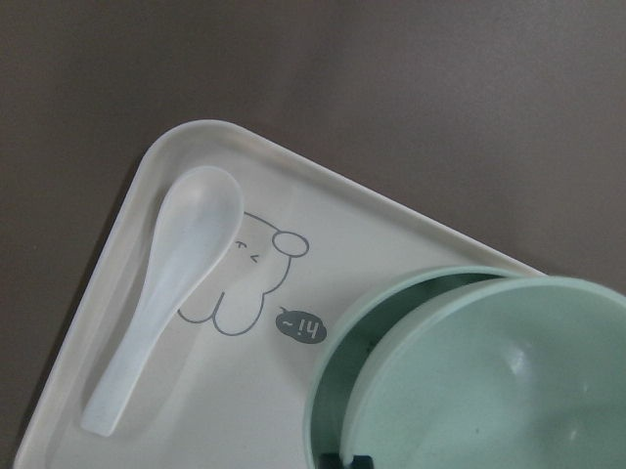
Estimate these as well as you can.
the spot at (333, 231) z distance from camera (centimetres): 23.4
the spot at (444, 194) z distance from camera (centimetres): 24.2
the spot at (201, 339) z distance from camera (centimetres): 23.2
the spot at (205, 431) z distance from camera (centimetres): 24.0
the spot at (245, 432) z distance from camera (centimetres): 24.3
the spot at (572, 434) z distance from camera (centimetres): 19.2
